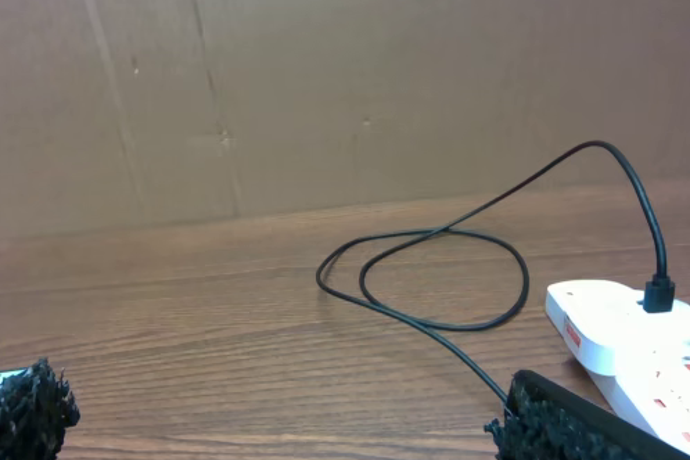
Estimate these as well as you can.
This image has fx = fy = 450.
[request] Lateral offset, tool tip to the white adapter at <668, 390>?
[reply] I'd say 0.217 m to the right.
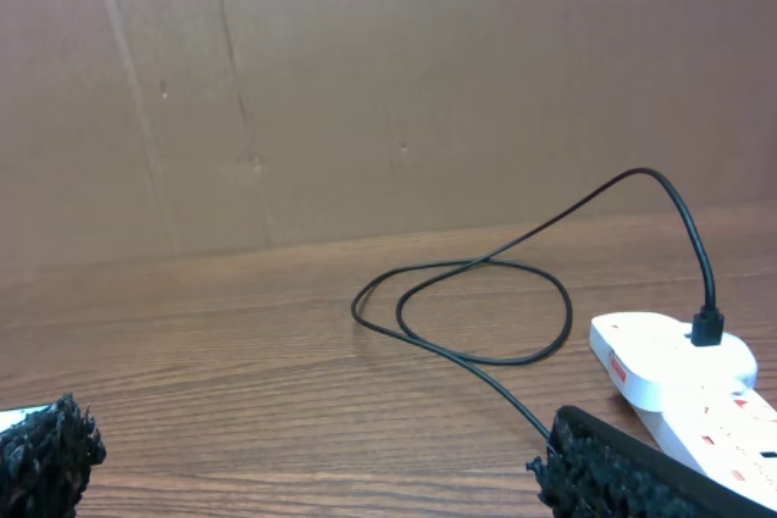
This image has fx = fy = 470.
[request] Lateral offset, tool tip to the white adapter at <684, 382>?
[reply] I'd say 0.207 m to the right.
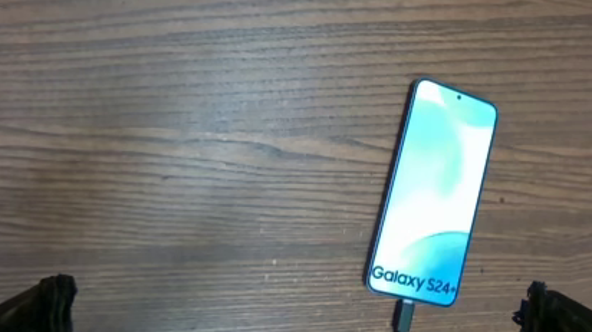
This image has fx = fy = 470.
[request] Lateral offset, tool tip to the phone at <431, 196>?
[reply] I'd say 0.091 m to the right.
